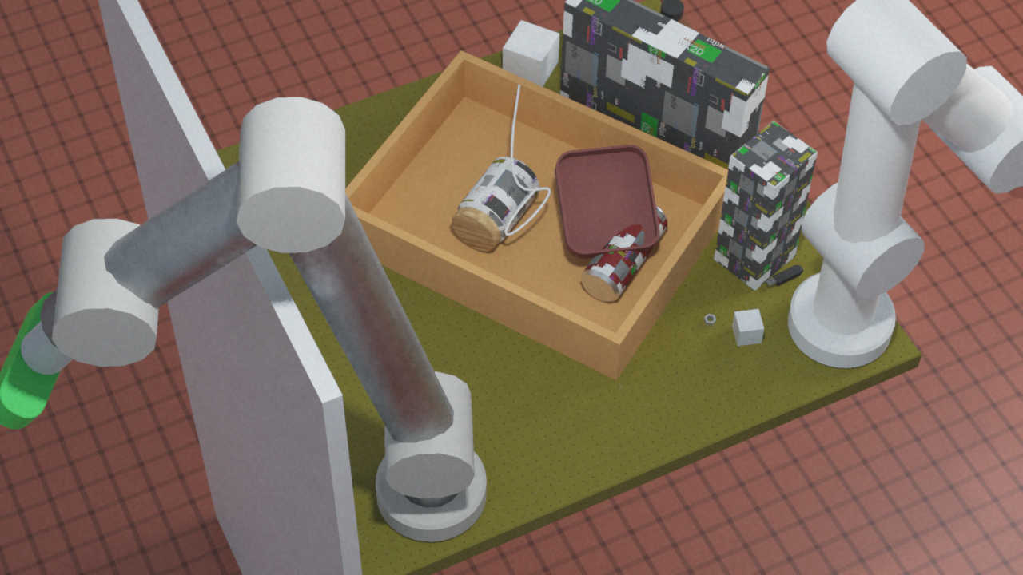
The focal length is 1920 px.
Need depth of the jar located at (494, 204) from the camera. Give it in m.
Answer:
approximately 2.35 metres
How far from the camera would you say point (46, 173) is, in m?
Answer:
approximately 3.62 metres
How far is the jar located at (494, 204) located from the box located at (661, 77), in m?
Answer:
approximately 0.26 metres
